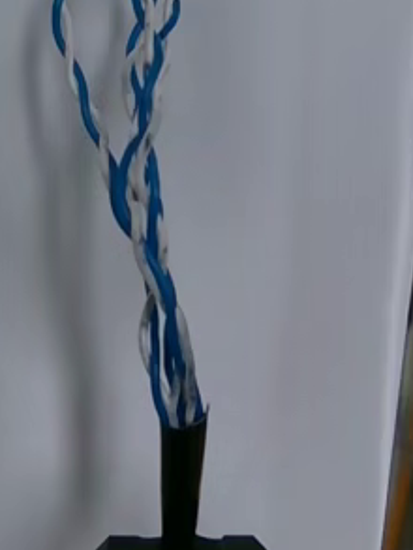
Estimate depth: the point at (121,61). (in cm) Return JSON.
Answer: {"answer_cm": 11.4}
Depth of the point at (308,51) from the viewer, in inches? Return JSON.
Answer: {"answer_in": 4.8}
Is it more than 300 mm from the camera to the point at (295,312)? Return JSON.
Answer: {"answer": false}
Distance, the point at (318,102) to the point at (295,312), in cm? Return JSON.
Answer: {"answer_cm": 3.9}
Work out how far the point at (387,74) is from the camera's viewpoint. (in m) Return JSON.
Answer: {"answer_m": 0.126}
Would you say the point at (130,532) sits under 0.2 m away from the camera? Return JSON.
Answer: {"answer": true}
